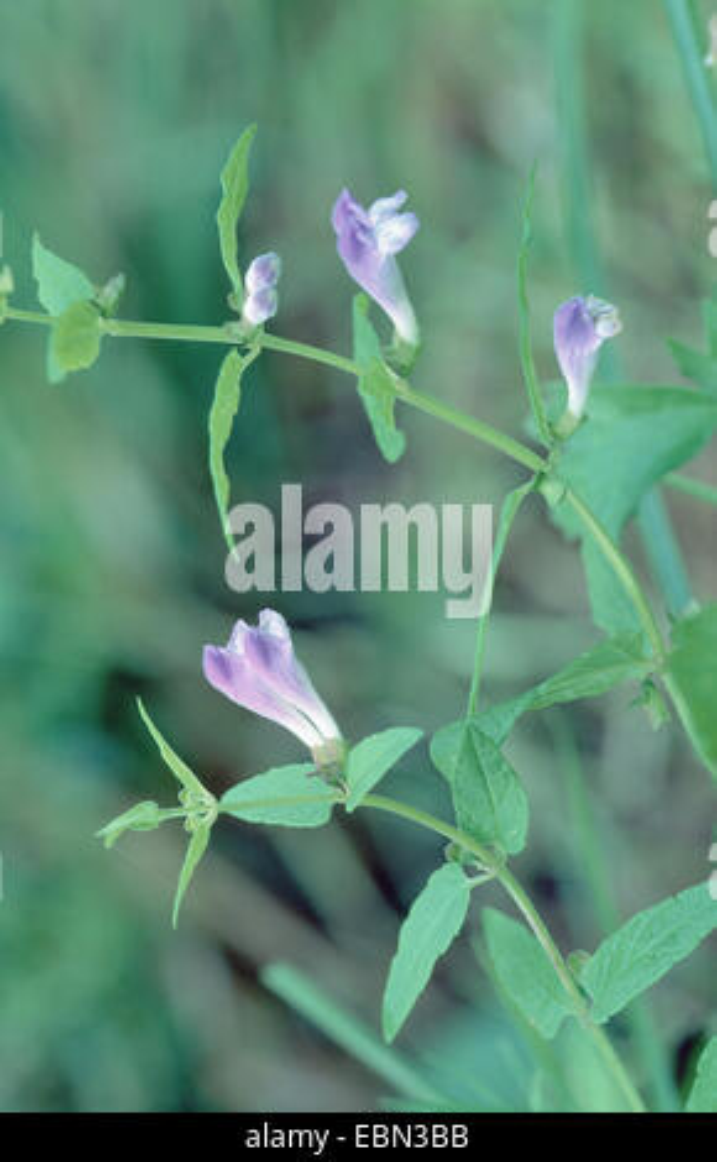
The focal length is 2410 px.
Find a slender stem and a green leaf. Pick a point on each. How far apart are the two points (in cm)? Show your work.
Slender stem: at (530, 920), depth ≈ 28.3 cm
Green leaf: at (525, 320), depth ≈ 27.4 cm
Difference across the image ≈ 7.0 cm
Depth difference = 28.3 - 27.4 = 0.9 cm
Distance = sqrt(difference across the image^2 + depth difference^2) = sqrt(7.0^2 + 0.9^2) = 7.1 cm
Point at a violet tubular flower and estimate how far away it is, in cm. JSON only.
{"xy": [377, 253], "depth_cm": 30.2}
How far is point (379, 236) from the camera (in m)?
0.301
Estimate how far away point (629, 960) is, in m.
0.294
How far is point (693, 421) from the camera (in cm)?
34.0
